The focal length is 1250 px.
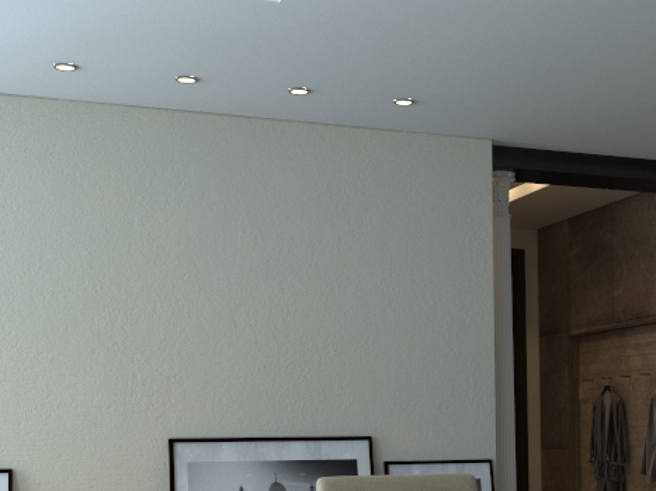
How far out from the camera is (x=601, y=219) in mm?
10012

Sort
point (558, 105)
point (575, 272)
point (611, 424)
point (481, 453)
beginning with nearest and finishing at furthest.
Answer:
1. point (558, 105)
2. point (481, 453)
3. point (611, 424)
4. point (575, 272)

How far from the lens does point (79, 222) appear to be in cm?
704

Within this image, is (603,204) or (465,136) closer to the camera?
(465,136)

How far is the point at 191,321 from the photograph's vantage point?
23.4 ft

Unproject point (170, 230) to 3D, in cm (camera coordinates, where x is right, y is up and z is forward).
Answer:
(-87, 8, 718)

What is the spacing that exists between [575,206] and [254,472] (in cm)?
418

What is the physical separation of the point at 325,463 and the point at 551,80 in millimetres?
2520

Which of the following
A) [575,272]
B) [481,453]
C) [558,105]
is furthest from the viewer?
[575,272]

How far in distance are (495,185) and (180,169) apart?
221 centimetres

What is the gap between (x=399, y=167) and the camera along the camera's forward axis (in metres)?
7.65

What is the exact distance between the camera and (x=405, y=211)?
7.62m

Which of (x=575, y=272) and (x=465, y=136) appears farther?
(x=575, y=272)

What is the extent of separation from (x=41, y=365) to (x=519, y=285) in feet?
17.2

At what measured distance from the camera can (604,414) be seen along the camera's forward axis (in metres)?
9.91

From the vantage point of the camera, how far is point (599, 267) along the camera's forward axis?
1002 centimetres

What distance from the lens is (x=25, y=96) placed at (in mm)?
7064

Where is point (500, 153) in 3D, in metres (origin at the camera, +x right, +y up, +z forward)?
(1.13, 0.60, 8.19)

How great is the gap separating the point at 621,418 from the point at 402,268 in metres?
3.03

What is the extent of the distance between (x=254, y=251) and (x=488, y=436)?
1.82m

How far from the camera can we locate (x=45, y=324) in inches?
272

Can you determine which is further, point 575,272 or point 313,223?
point 575,272

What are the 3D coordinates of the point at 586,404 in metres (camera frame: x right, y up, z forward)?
(2.17, -1.34, 10.29)
